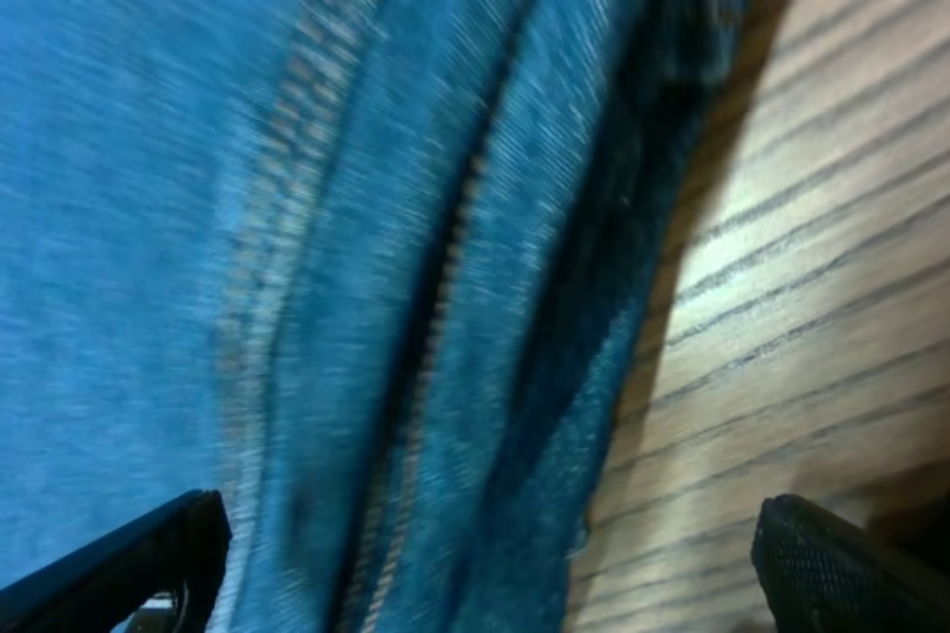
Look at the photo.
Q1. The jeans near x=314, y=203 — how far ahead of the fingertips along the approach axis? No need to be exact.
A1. roughly 2 cm

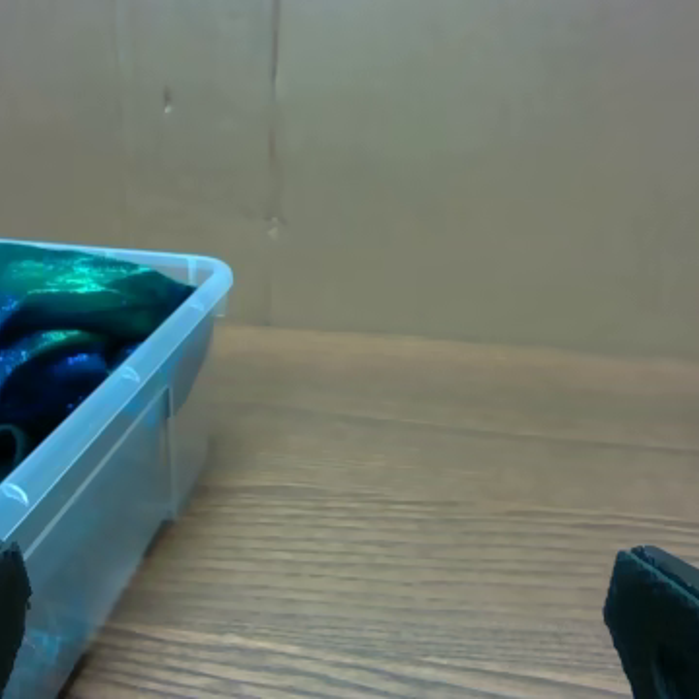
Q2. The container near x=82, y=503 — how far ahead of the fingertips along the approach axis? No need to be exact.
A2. roughly 13 cm

